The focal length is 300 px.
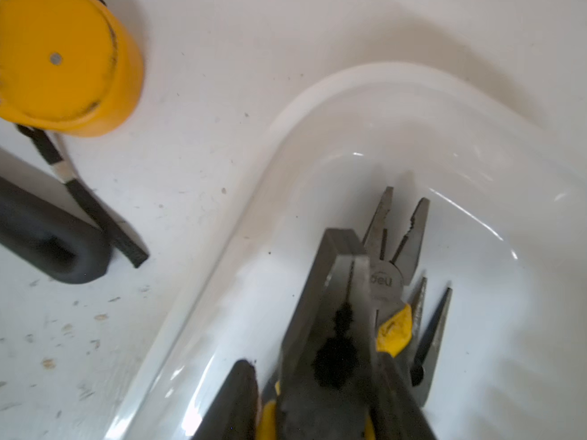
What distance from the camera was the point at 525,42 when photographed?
0.535 feet

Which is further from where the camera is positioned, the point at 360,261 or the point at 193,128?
the point at 193,128

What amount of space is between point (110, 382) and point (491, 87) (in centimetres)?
24.7

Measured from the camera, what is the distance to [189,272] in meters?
0.155

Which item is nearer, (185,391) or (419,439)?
(419,439)

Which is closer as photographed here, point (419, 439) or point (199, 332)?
point (419, 439)

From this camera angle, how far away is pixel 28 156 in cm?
14.8

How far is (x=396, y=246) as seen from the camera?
0.513ft

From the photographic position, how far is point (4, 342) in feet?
0.492

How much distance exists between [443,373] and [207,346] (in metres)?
0.126

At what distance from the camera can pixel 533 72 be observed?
0.163 m

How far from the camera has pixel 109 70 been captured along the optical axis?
13.2 centimetres

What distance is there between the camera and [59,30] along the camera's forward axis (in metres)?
0.130

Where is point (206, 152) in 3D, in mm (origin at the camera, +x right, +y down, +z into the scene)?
(-44, -33, 154)

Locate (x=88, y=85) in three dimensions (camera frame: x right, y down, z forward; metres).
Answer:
(-0.089, -0.055, 0.132)

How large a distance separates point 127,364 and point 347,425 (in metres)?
0.128

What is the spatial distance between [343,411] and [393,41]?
0.537ft

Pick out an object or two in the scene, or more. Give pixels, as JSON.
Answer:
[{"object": "yellow-handled pliers", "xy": [327, 315]}, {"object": "storage box", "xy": [566, 231]}]
